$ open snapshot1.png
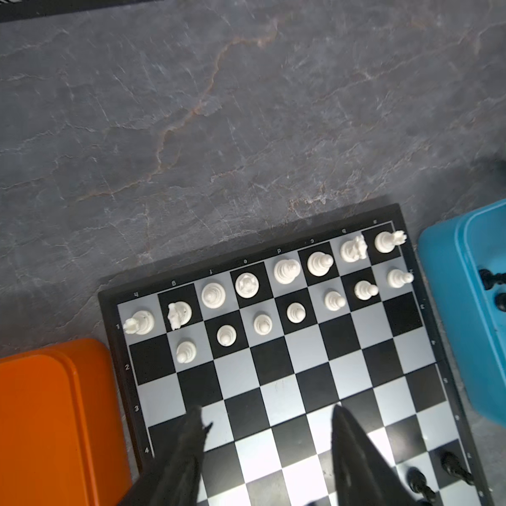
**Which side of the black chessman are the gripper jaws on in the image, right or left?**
left

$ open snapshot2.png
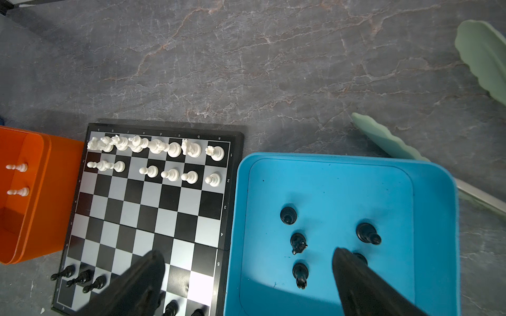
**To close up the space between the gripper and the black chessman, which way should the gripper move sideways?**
left

